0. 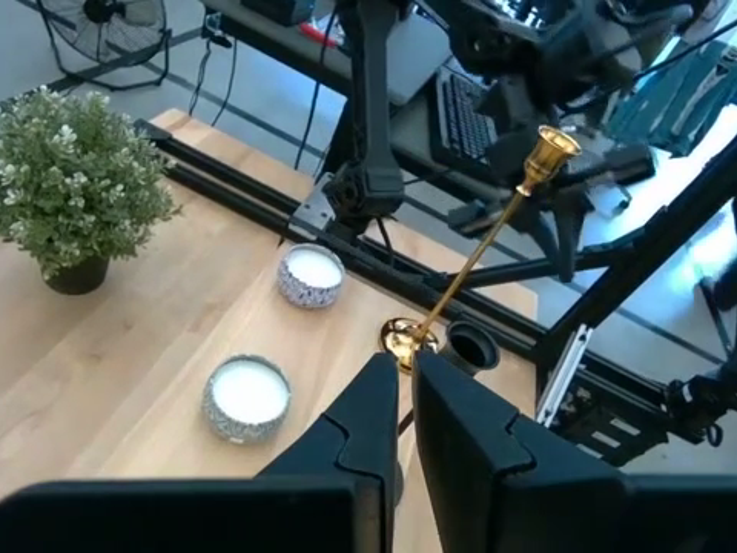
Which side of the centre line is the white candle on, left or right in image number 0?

left

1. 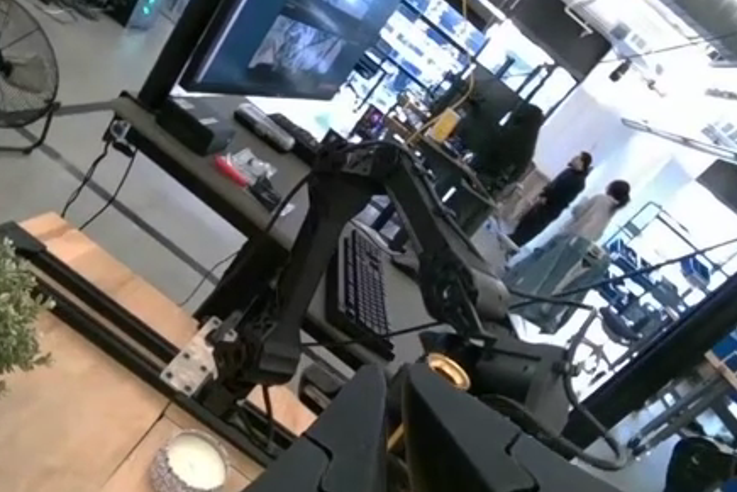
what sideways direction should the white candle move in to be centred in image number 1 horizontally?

right

